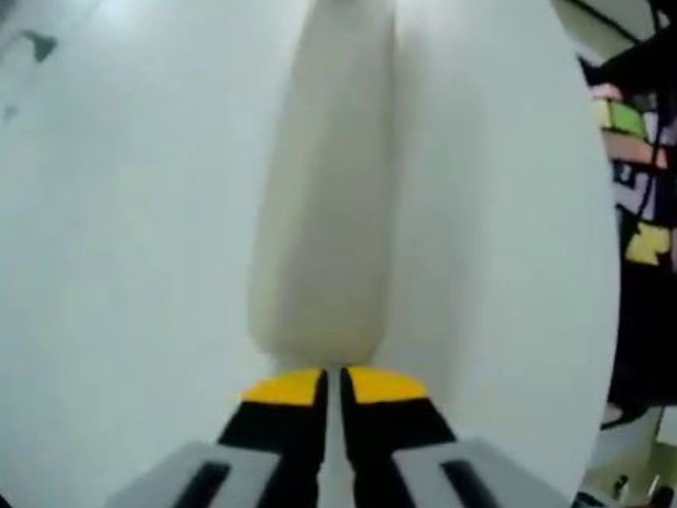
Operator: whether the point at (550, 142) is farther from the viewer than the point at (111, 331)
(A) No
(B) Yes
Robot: (B)
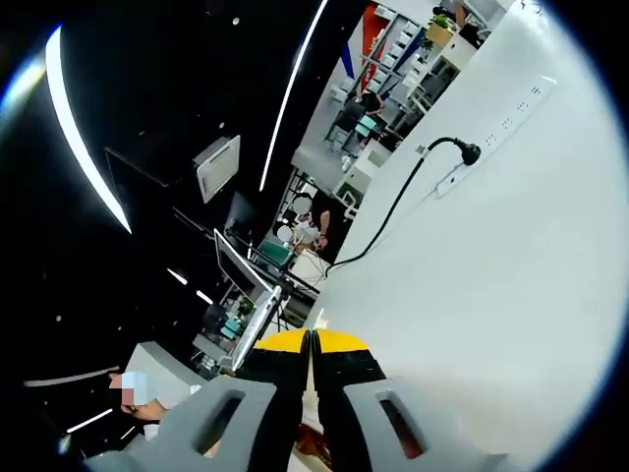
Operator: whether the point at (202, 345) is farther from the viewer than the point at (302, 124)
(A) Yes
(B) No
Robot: (B)
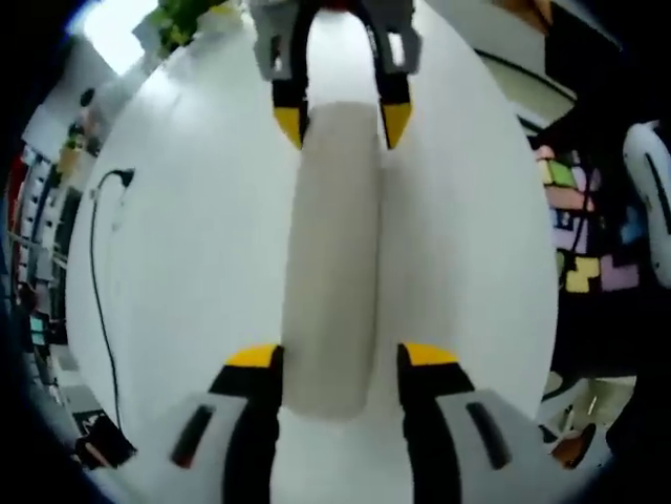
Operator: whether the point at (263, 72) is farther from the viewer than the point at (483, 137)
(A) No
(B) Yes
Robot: (A)
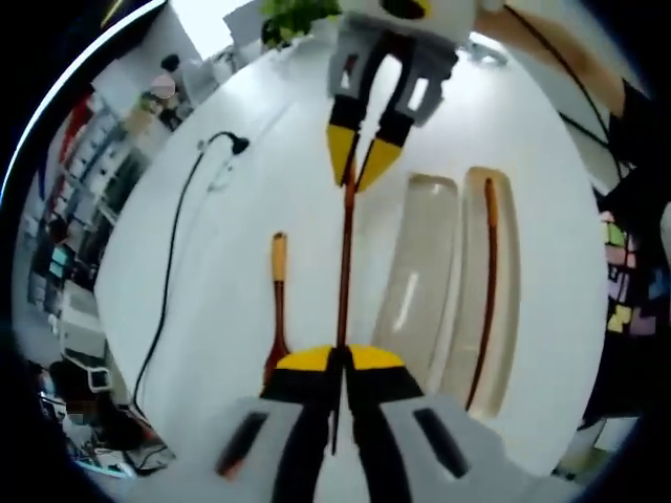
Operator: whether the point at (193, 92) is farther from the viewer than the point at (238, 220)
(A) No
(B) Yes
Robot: (B)
